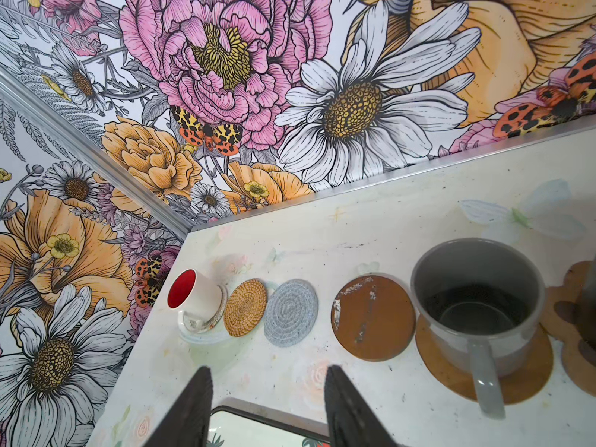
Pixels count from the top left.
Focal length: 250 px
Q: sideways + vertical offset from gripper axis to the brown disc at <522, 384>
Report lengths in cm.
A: 23.6 centimetres to the right, 12.8 centimetres down
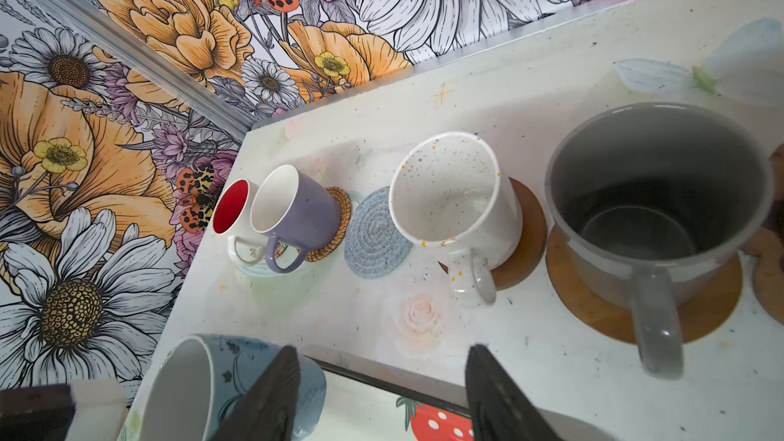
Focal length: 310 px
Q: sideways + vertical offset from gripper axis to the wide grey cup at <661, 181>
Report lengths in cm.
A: 18.2 centimetres to the right, 0.3 centimetres up
